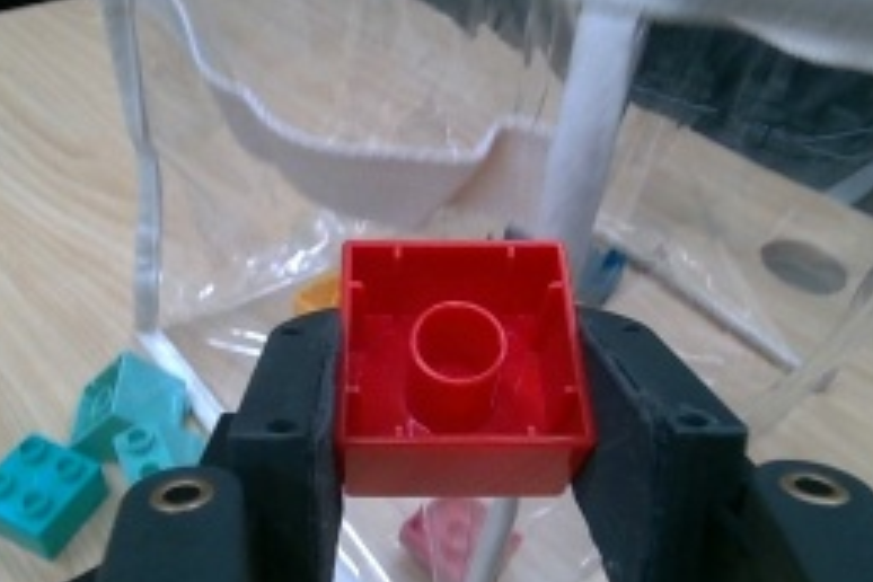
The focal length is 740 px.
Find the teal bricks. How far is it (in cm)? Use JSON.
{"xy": [76, 458], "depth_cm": 25.8}
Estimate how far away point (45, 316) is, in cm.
33.7
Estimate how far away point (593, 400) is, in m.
0.090
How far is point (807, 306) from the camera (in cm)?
38.9
